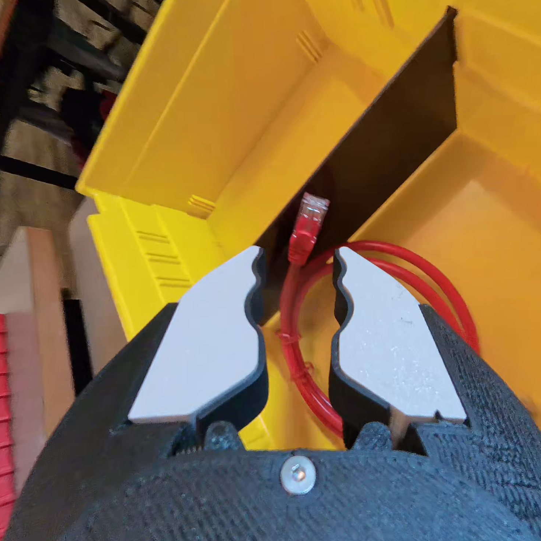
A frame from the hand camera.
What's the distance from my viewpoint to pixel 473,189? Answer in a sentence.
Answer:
From the look of it, pixel 473,189 is 15.4 cm from the camera.
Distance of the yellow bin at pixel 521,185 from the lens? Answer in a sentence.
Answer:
The depth of the yellow bin at pixel 521,185 is 14.0 cm.
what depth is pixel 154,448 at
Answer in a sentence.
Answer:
Measured from the camera, pixel 154,448 is 5.9 cm away.
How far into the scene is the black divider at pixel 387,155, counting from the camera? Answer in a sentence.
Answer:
The depth of the black divider at pixel 387,155 is 14.2 cm.
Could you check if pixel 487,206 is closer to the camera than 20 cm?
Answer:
yes
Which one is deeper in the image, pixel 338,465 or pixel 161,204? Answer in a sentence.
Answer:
Depth comparison of pixel 161,204 and pixel 338,465: the farther is pixel 161,204.
